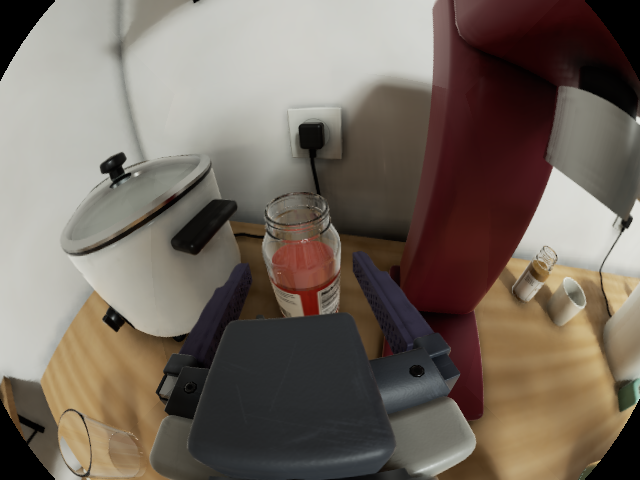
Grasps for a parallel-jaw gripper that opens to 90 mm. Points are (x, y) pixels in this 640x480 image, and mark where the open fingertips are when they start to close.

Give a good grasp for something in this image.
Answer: [[552, 284], [576, 321]]

